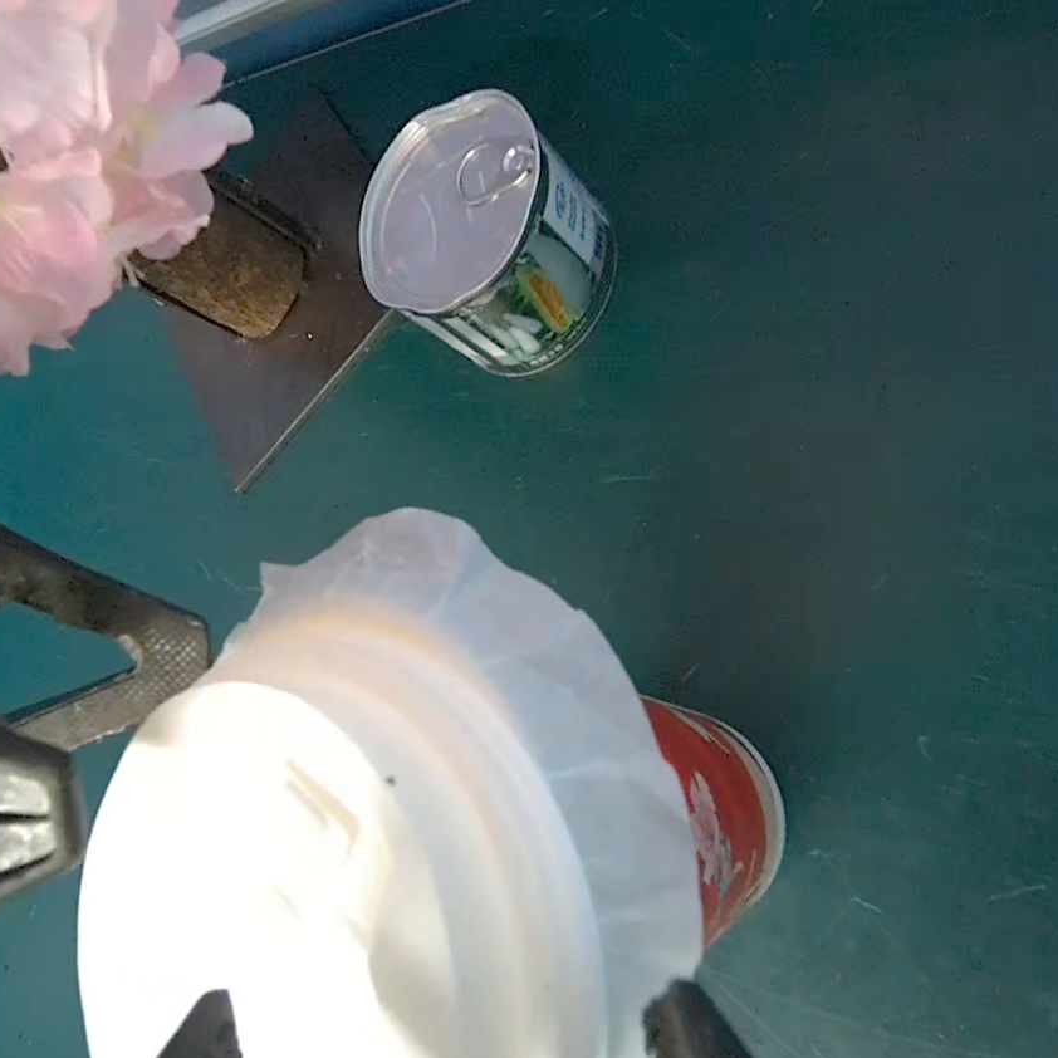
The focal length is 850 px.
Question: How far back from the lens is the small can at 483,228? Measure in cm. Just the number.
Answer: 28.7

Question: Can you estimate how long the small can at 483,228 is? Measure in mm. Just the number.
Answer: 96

